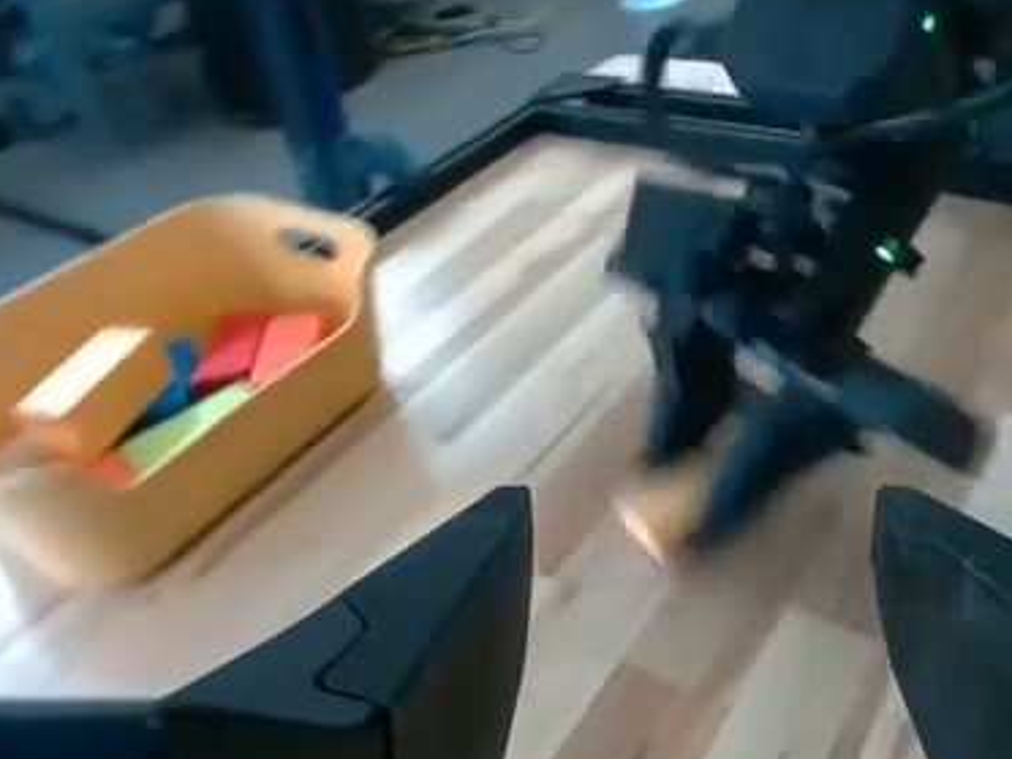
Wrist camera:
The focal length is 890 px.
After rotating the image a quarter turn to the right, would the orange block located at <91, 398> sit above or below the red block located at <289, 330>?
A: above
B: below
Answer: A
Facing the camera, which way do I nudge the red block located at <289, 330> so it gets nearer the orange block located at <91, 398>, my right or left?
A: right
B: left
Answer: A
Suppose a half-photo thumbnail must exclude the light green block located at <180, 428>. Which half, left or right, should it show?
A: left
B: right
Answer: B
